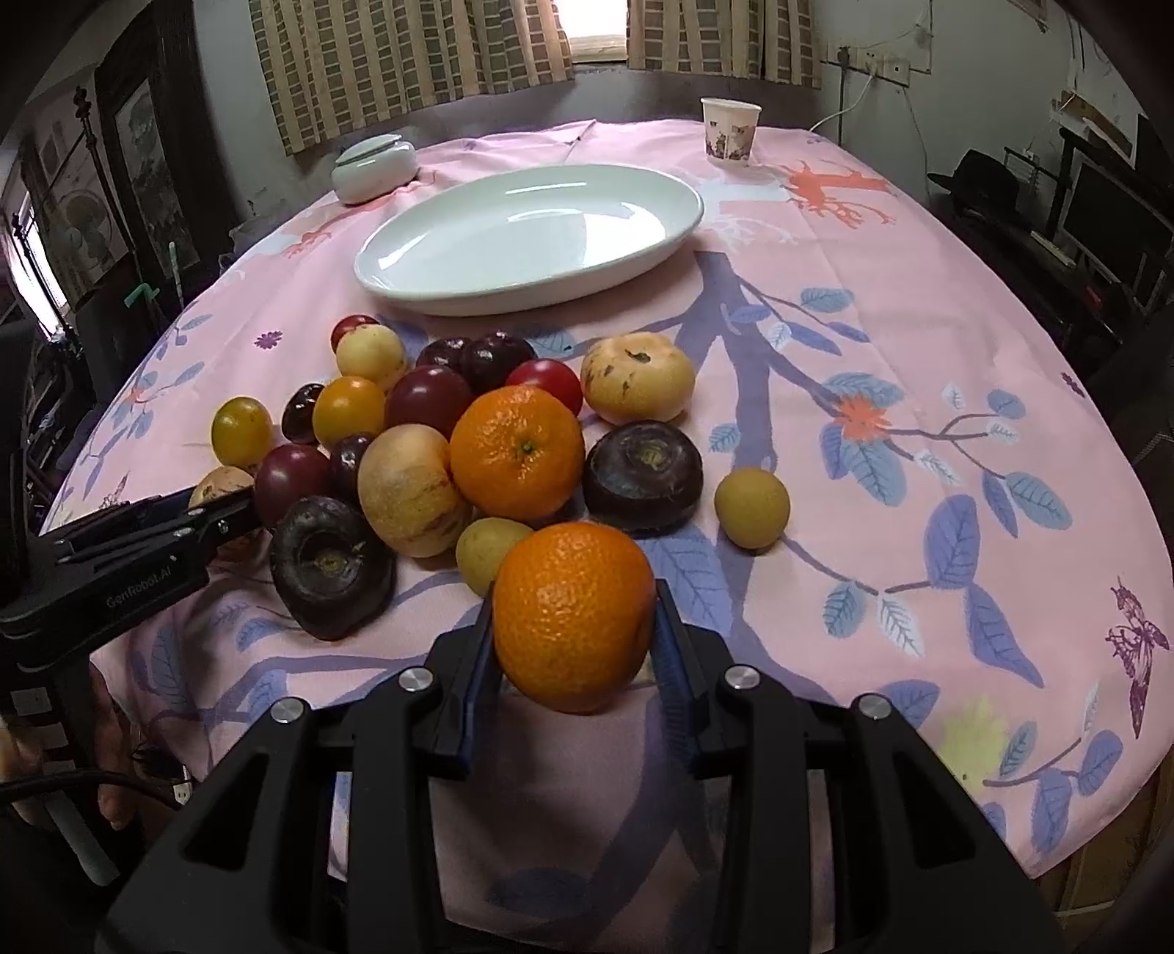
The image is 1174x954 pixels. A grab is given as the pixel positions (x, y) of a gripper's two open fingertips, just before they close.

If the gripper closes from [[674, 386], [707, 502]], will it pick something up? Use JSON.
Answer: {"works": false, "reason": "finger_hits_object"}

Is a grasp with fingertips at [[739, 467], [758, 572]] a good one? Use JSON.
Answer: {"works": true}

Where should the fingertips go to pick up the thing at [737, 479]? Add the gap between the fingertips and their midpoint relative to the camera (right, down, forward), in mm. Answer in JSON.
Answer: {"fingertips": [[728, 449], [769, 597]], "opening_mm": 61, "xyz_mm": [58, 12, 149]}

